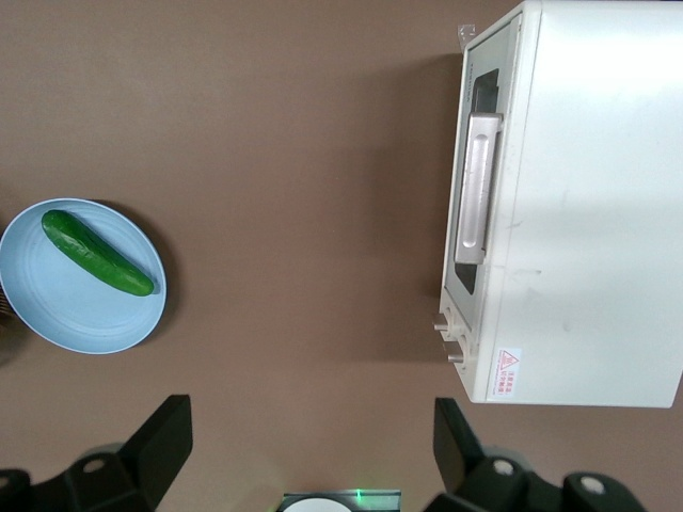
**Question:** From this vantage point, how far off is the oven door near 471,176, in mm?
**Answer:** 359 mm.

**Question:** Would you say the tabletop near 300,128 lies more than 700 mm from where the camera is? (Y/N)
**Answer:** N.

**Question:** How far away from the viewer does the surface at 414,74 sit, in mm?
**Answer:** 508 mm.

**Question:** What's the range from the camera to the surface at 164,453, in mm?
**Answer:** 118 mm.

